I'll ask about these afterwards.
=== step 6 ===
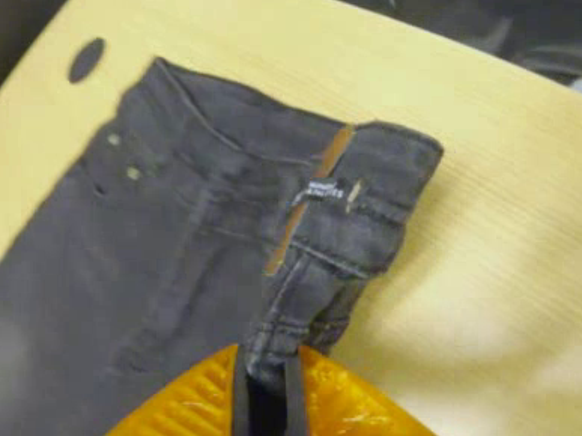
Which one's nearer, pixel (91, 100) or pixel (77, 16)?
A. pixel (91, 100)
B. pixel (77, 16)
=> A. pixel (91, 100)
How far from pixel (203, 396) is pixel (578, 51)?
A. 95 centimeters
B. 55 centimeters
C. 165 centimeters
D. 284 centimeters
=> A. 95 centimeters
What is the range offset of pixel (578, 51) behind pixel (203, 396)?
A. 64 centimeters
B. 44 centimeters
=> A. 64 centimeters
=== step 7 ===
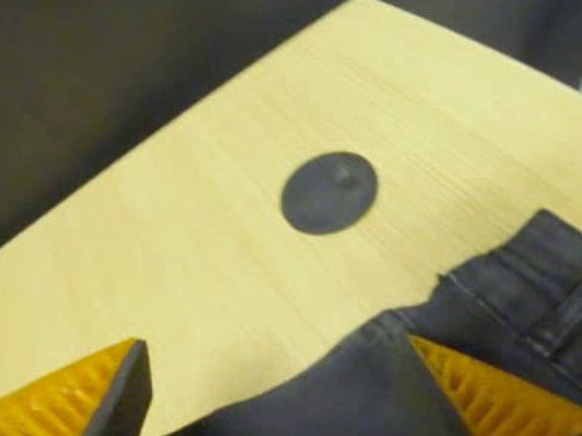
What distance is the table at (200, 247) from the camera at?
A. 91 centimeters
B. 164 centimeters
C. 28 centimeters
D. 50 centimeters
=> C. 28 centimeters
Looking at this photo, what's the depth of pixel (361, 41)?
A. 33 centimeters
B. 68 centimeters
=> A. 33 centimeters
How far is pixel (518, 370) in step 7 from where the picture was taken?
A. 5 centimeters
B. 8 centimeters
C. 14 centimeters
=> C. 14 centimeters
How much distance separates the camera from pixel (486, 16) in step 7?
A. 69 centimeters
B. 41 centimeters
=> B. 41 centimeters
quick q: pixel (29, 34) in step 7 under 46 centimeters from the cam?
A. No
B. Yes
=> B. Yes
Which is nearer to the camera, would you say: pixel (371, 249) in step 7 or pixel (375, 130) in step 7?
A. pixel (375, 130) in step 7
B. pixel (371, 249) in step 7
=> B. pixel (371, 249) in step 7
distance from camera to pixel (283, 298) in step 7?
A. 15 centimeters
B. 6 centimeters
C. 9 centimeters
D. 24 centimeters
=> D. 24 centimeters
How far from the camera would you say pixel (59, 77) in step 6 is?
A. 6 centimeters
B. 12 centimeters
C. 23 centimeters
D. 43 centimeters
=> D. 43 centimeters
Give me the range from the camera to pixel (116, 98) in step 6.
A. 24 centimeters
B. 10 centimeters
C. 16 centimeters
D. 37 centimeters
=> D. 37 centimeters
